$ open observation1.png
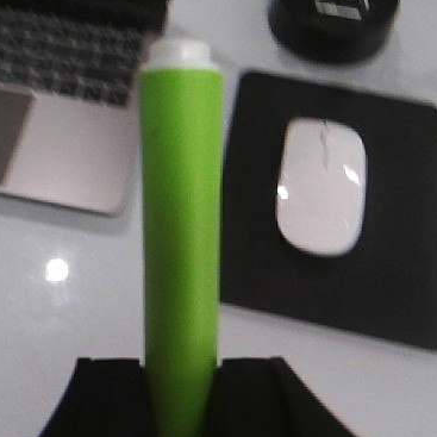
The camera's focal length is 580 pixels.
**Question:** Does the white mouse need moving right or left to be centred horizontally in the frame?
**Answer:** left

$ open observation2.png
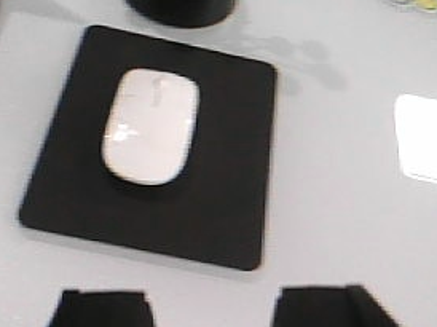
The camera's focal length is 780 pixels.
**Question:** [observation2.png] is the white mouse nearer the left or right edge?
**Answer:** left

